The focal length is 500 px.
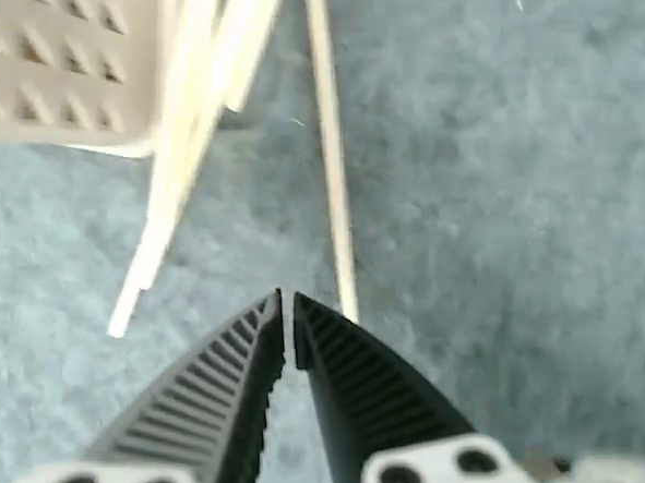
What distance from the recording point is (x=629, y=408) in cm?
16.1

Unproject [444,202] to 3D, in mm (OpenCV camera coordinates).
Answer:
(39, -13, 158)

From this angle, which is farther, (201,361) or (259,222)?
(259,222)

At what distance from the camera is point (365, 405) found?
93mm

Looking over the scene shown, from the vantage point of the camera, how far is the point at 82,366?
19.8 cm

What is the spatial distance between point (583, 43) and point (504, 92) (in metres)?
0.024

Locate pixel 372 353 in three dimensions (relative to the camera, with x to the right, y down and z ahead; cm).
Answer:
(1.1, 2.4, 10.7)

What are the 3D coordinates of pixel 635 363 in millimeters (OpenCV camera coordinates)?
(99, 39, 157)

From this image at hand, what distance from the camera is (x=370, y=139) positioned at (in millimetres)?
158

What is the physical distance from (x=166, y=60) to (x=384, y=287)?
105 millimetres

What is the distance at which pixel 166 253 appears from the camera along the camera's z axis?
181 millimetres

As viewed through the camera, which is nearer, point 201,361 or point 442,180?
point 201,361

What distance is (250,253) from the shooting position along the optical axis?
175mm

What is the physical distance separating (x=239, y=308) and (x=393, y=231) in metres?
0.063

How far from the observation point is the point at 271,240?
17.3 centimetres

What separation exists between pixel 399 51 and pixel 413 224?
5.3cm

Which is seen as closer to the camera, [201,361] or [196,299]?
[201,361]

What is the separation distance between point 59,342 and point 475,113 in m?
0.176

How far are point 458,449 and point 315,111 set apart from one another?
0.115m

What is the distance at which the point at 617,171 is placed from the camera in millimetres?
146

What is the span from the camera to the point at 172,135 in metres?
0.171
